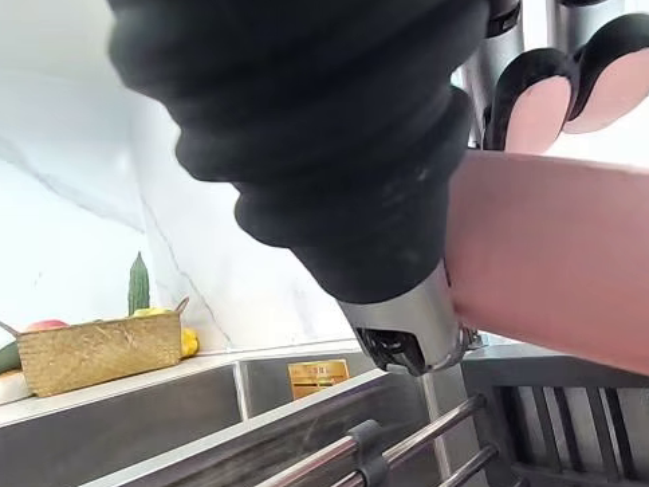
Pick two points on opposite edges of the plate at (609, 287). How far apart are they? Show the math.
True size ≈ 4.3 cm
Edges: (599, 362), (627, 171)
Size in pixels = √((627 − 599)² + (362 − 171)²) = 193 px
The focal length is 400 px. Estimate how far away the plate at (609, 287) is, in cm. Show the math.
Distance from the camera = focal length × true size / size in pixels = 400 × 4.3 / 193 = 8.9 cm
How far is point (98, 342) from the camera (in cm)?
58.1
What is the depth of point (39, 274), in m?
0.797
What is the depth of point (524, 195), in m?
0.086
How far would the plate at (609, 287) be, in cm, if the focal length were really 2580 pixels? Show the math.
Distance from the camera = focal length × true size / size in pixels = 2580 × 4.3 / 193 = 57.5 cm
